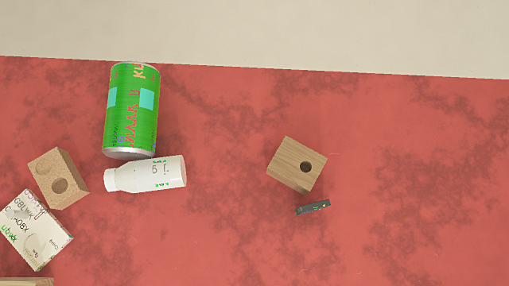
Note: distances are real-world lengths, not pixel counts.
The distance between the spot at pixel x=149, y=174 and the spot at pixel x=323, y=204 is 221 mm.
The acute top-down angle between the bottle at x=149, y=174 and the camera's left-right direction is 8°.
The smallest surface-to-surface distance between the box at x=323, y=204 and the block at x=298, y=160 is 15 mm.
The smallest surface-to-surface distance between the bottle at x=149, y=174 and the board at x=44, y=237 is 77 mm.
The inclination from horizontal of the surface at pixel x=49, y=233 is 0°.
